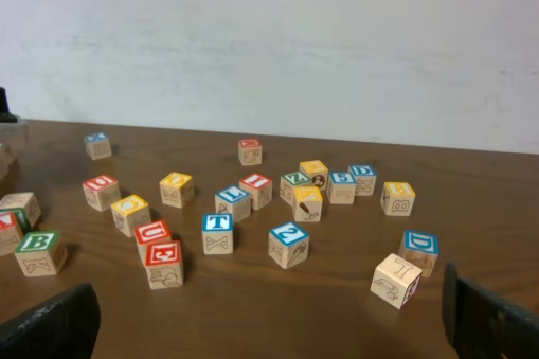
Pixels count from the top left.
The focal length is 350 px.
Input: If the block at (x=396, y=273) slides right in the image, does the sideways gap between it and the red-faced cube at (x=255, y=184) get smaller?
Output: no
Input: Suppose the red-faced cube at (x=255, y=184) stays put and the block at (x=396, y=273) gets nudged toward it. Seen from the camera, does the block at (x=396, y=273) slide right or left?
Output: left
